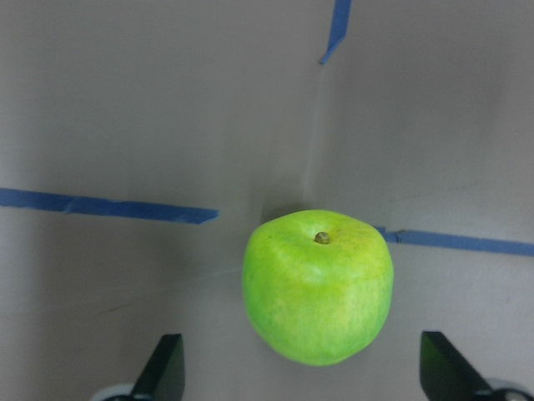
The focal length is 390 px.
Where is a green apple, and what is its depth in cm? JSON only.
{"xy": [318, 266], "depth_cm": 17.7}
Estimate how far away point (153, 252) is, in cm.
23.1
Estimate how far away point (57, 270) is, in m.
0.223
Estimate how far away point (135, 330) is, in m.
0.238
